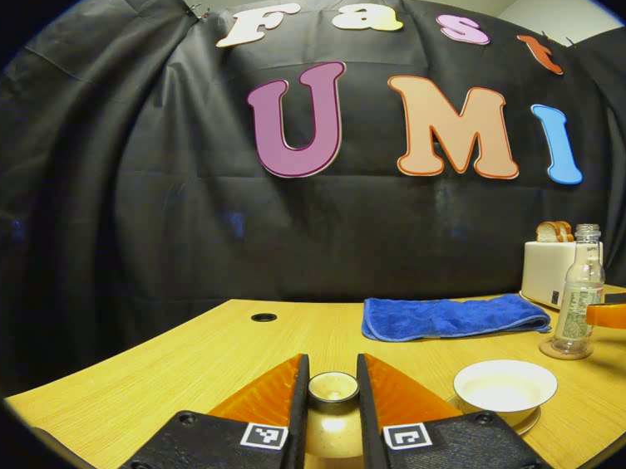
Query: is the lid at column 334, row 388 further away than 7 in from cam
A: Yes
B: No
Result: B
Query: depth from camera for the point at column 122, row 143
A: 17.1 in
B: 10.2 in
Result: A
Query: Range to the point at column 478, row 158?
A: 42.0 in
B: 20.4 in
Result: B
